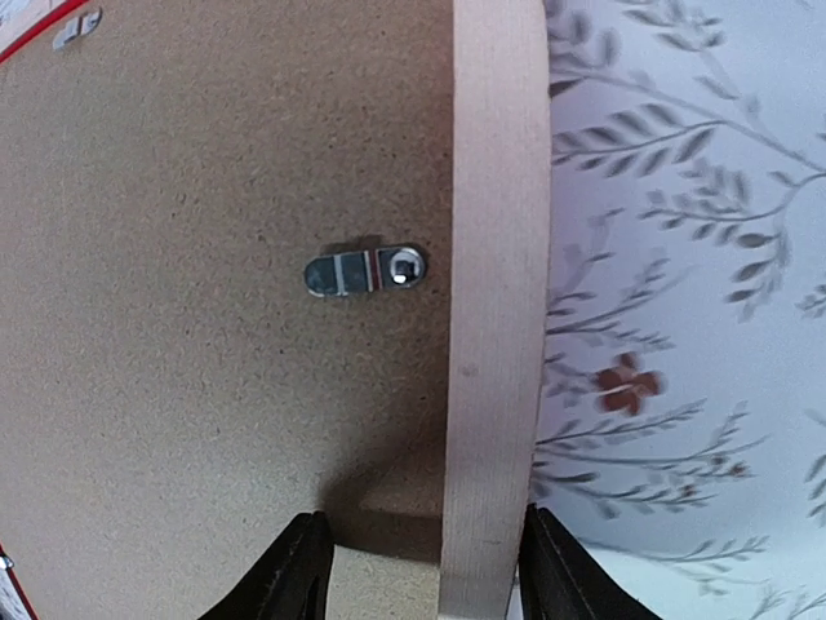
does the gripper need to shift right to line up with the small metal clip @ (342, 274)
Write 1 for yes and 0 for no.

0

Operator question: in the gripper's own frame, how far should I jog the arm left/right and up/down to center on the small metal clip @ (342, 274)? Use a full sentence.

Move the gripper 0.6 inches to the left and 2.2 inches up.

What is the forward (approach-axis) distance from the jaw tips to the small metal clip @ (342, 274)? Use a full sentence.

Counting only the direction the gripper points, the small metal clip @ (342, 274) is ahead of the jaw tips by 0.9 inches.

